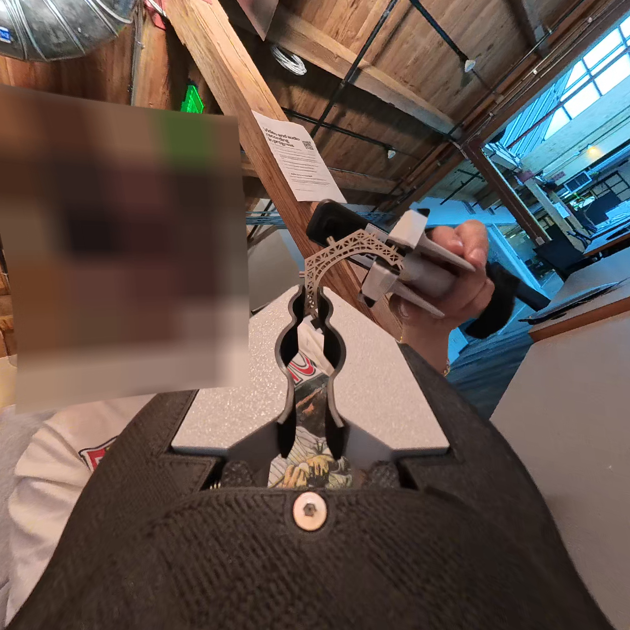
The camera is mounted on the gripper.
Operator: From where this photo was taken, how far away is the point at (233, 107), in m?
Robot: 1.210 m
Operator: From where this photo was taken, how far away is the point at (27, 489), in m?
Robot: 0.274 m
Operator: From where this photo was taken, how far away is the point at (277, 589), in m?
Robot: 0.041 m
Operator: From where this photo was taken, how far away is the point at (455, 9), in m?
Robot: 2.859 m
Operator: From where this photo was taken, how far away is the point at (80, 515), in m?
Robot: 0.052 m
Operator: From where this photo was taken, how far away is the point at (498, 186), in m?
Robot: 4.516 m
